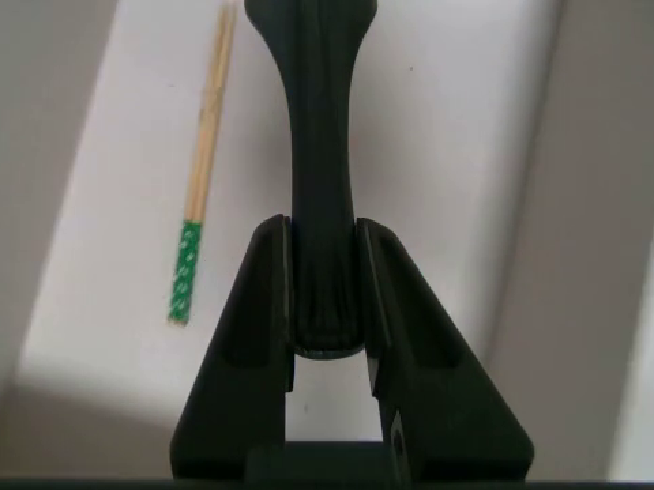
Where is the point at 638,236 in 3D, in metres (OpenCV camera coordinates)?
(0.133, -0.004, 0.201)

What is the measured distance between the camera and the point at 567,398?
0.221 meters

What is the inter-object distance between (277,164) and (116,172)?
0.120 meters

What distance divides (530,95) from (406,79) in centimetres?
8.6

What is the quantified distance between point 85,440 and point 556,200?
0.359 metres

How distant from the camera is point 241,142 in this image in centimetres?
32.1

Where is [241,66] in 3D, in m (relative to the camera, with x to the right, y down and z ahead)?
(-0.063, -0.132, 0.320)

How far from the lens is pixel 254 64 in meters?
0.320

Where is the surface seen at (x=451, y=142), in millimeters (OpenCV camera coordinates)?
(89, -75, 328)

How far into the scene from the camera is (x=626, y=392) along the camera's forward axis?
188mm

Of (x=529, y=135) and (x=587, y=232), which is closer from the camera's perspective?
(x=587, y=232)

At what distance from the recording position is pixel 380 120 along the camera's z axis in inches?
12.93

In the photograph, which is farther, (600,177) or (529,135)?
(529,135)

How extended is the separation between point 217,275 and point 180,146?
100 mm

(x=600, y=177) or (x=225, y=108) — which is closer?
(x=600, y=177)

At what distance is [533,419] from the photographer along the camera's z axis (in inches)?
9.59

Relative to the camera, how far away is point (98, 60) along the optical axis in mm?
313

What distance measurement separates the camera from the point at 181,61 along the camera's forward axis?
319 mm

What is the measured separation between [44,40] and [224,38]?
11.7 centimetres

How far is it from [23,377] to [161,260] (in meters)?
0.137

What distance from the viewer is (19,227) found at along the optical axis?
276 millimetres
